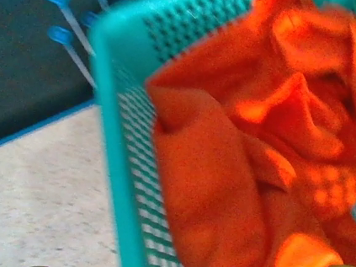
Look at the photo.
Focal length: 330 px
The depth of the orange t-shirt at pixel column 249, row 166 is 8.1 in.
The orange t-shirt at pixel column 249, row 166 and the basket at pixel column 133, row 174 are 3.0 in apart.
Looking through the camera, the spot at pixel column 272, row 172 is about 8.2 in away.
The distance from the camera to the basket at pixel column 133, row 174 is 8.8 in.
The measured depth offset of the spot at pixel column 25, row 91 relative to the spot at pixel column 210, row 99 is 5.9 in.
